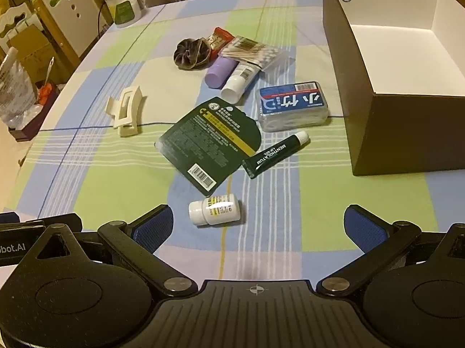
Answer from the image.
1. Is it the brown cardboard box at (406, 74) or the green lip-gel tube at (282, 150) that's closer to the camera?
green lip-gel tube
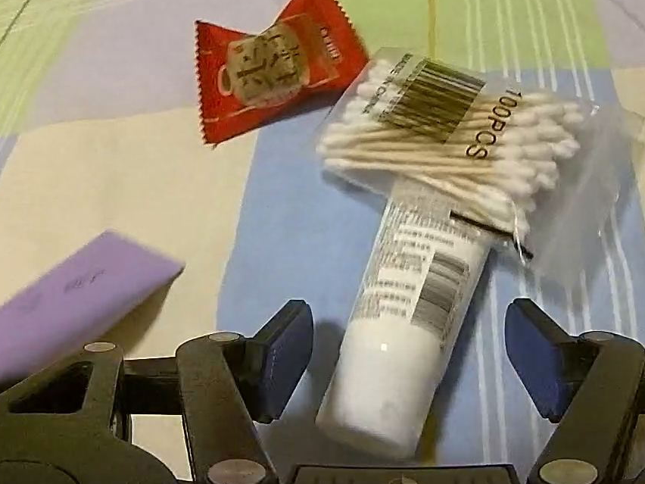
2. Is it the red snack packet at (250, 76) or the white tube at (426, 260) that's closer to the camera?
white tube
